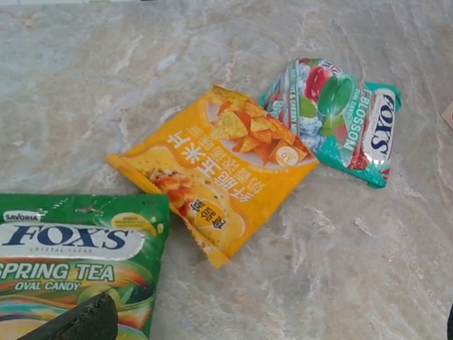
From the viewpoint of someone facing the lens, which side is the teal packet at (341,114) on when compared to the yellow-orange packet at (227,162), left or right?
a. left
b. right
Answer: a
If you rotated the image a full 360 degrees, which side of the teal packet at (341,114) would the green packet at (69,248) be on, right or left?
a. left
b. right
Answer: a
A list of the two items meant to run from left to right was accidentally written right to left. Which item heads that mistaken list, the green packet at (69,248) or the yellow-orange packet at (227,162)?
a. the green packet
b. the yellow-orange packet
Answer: b
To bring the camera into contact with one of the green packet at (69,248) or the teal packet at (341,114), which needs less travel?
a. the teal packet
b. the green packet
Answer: b
